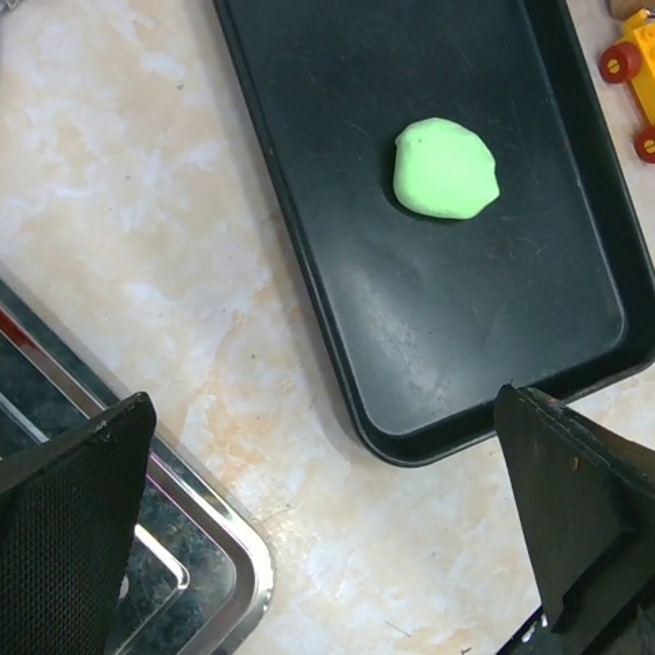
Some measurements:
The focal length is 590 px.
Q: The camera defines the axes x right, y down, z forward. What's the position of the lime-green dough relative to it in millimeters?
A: 67, -104, 365
